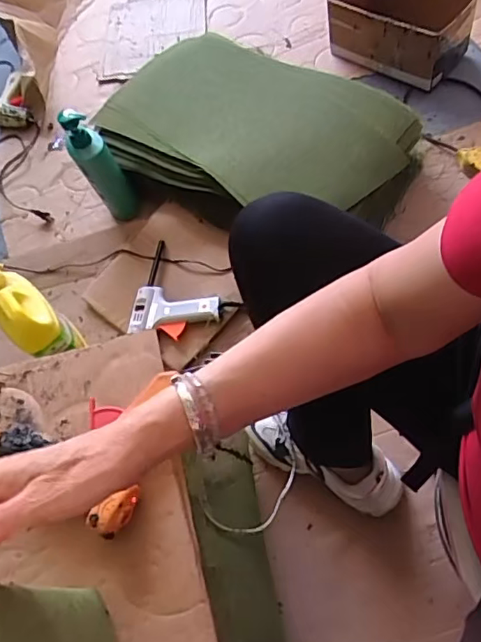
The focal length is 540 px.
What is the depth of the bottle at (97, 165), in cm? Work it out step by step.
Endpoints: (62, 111), (133, 218)
Physical span ≈ 25.7 cm
Apparent span = √((133 − 62)² + (218 − 111)²) = 128 px
Depth = focal length × physical span ÷ apparent span = 540 × 25.7 ÷ 128 = 108.4 cm
